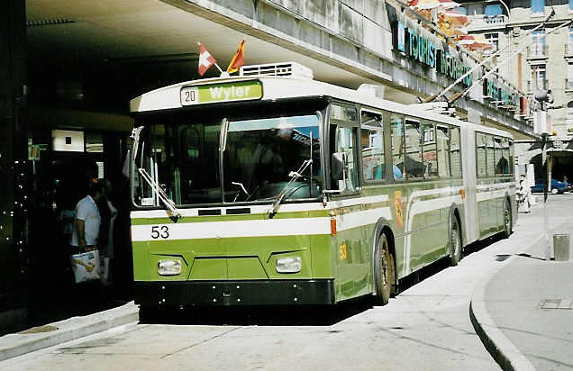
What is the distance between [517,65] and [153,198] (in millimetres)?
65626

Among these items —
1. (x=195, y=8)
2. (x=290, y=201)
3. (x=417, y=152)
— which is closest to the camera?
(x=290, y=201)

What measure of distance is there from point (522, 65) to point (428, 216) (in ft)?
209

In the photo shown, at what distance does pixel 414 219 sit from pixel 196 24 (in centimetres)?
465

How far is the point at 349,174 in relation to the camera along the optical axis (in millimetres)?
11334

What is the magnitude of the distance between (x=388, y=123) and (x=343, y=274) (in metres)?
3.24

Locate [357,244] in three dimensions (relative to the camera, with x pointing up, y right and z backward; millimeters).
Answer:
(-747, 895, -11530)

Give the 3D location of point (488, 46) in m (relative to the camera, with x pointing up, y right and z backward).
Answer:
(6.68, 9.70, -43.65)

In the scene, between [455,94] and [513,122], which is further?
[513,122]

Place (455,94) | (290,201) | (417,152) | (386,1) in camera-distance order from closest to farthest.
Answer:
(290,201)
(417,152)
(386,1)
(455,94)

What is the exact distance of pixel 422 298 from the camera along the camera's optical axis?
13.5 meters

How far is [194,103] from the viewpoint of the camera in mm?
11106

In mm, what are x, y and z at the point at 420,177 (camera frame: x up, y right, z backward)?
(129, 2230, -15186)

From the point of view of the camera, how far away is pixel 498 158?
79.5 ft

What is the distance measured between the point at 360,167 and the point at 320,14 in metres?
6.45

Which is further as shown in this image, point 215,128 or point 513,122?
point 513,122

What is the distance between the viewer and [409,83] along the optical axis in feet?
82.9

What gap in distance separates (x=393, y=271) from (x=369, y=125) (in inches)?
89.7

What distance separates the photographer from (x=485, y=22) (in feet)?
263

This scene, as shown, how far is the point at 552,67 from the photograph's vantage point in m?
76.6

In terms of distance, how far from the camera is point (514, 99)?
50.8 meters

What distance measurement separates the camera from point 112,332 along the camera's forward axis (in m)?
11.3
